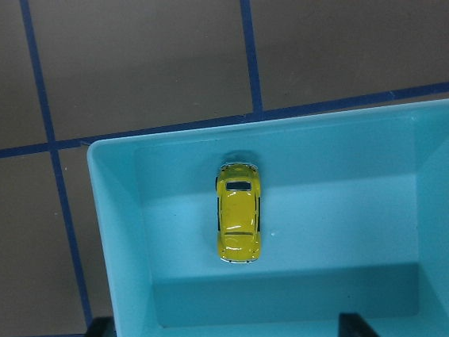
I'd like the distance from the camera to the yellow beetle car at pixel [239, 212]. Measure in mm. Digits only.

378

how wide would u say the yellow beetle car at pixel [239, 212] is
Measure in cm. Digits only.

4.4

